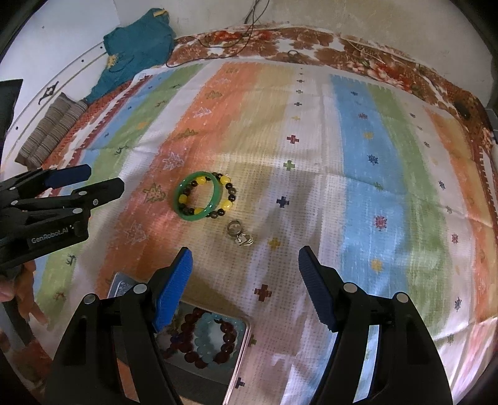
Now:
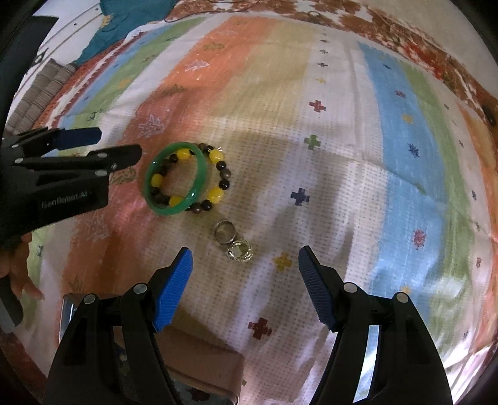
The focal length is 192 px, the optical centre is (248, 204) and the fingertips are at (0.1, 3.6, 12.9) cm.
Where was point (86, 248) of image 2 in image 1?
[125, 250]
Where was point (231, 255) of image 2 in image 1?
[239, 241]
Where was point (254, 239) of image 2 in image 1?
[254, 231]
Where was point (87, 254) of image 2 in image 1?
[126, 255]
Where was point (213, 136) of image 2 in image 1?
[221, 167]
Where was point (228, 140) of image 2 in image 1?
[232, 169]
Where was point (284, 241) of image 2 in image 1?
[274, 230]
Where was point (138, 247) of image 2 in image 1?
[171, 245]
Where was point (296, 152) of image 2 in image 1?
[278, 173]
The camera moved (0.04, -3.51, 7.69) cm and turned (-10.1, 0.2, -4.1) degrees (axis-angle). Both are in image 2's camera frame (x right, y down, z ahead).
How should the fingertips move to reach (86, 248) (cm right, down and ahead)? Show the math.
Same point in image 1: (125, 250)
Lens distortion: too large to triangulate
Depth by eye: about 14.2 cm
Right of the camera: about -16.9 cm
Down from the camera: about 4.5 cm
From the fingertips = (right, down, depth) - fingertips = (-16.9, 4.5, 14.2) - (0.1, 3.6, 12.9) = (-17.0, 0.9, 1.3) cm
Is that point where the fingertips would close? no
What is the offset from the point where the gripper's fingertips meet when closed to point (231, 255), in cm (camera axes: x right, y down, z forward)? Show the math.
Same point in image 1: (239, 241)
Lens distortion: small
Without the rotation = (239, 241) rotated by (10.1, -0.2, 4.1) degrees = (237, 206)
Shift in y = 206 - 255 = -49 px
Pixels from centre = 206 - 204 = 2 px
Depth = (focal length * move down - pixels from centre * move ahead) / shift = (192 * (-3.51) - 2 * 7.69) / (-49) = (-673.92 - 15.38) / (-49) = -689.3 / (-49) = 14.1 cm
Right of the camera = (x - centre x) * depth / focal length = (231 - 248) * 14.1 / 192 = -1.2 cm
Down from the camera = (y - centre y) * depth / focal length = (255 - 204) * 14.1 / 192 = 3.7 cm
From the fingertips = (right, down, depth) - fingertips = (-1.2, 3.7, 14.1) - (0.1, 3.6, 12.9) = (-1.3, 0.1, 1.2) cm
Is that point where the fingertips would close? maybe
